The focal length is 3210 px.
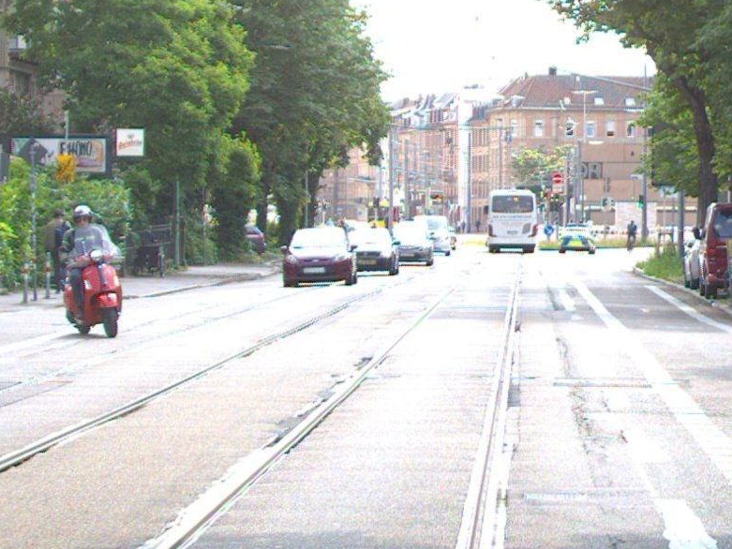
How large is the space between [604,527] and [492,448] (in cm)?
554

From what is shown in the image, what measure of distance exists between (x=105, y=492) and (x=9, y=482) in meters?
1.17

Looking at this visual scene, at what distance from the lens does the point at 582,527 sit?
52.7 feet

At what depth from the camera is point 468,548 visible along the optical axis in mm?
14983

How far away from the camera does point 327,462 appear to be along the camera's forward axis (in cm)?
2040

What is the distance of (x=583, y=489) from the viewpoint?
18.3 m

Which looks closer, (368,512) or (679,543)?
(679,543)

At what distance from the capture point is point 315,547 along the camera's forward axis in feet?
49.5

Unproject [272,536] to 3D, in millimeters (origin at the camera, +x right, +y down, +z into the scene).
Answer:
(-449, 1248, 15428)

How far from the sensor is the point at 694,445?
22.1m

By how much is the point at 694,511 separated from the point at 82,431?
730cm

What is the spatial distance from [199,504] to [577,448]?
496 centimetres

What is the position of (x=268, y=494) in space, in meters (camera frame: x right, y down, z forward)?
(-0.54, 1.23, 18.10)

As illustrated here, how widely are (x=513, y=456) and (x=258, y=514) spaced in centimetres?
442

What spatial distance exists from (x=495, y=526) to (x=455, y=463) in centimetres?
417

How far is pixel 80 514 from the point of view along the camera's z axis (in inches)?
654

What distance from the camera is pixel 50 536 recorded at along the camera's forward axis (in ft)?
50.7

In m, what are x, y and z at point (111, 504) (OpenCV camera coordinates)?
(-1.36, 1.22, 17.24)

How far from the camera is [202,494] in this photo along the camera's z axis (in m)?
18.0
